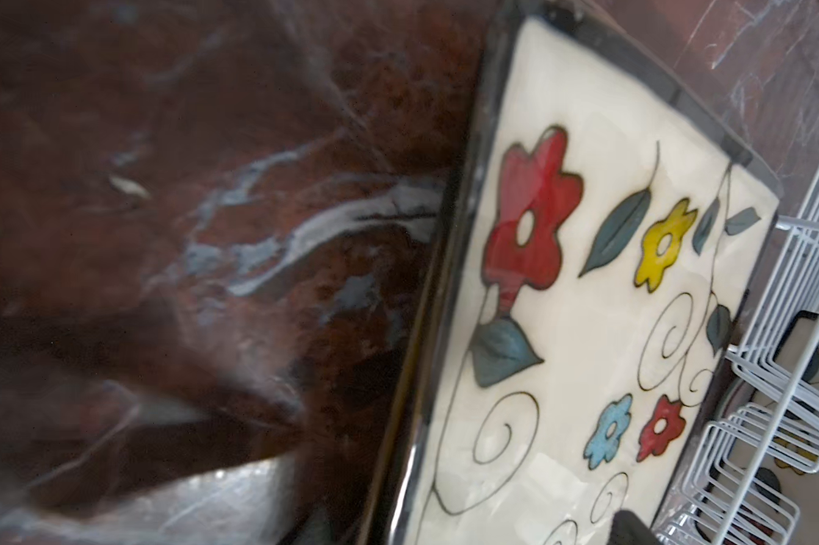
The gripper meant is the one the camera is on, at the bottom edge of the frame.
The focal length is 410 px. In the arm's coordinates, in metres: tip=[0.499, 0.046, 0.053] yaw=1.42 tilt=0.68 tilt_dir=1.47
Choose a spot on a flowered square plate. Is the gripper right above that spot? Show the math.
Flowered square plate: pixel (611, 211)
Going straight down, the gripper lands at: (436, 503)
Gap right in the image ≈ 0.064 m
Gap up in the image ≈ 0.057 m
Image right, in the arm's axes = (cos(yaw), sin(yaw)) = (cos(1.42), sin(1.42)) = (0.150, 0.989)
Image up, in the arm's axes = (-sin(yaw), cos(yaw)) = (-0.989, 0.150)
Move = gap right × image right + gap up × image up = 0.064 × (0.150, 0.989) + 0.057 × (-0.989, 0.150) = (-0.047, 0.072) m
New position = tip + move = (0.499, 0.046) + (-0.047, 0.072) = (0.452, 0.118) m
Distance to move = √((-0.047)² + 0.072²) = 0.086 m
Lined up (within 0.02 m)? 0.086 ≥ 0.02, so no
